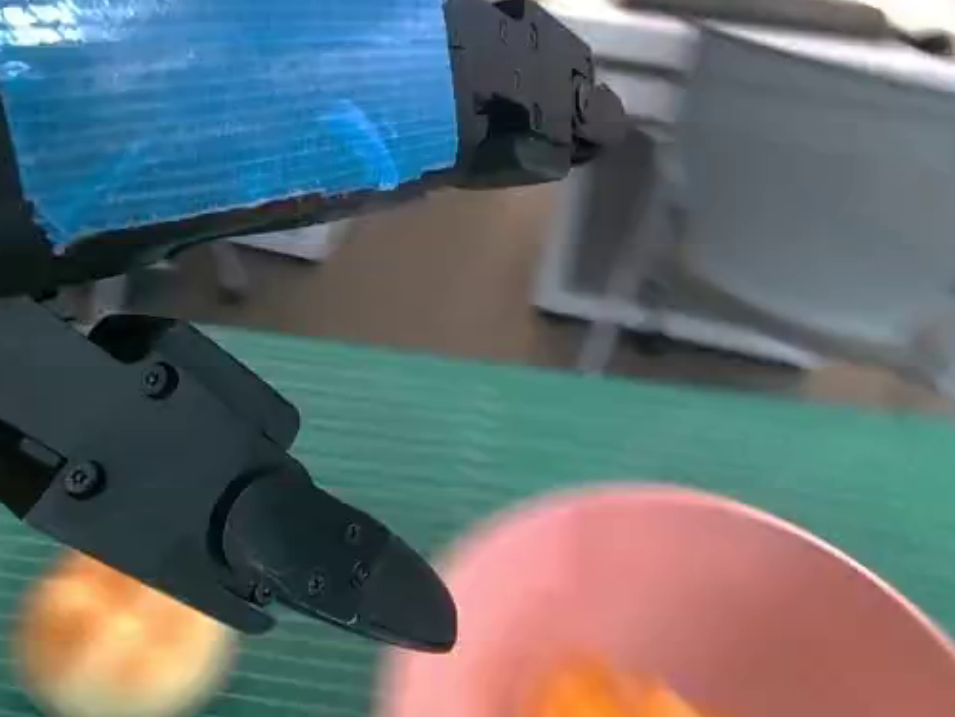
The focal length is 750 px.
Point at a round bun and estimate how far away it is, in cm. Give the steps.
Pixel: (115, 656)
Opposite edges: (22, 612), (203, 703)
Size in the image = √((203 - 22)² + (703 - 612)²) = 203 px
Actual size ≈ 8.0 cm
Depth = focal length · actual size / size in the image = 750 · 8.0 / 203 = 29.6 cm
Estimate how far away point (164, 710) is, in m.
0.288
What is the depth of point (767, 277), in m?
1.035
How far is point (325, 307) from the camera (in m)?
1.678
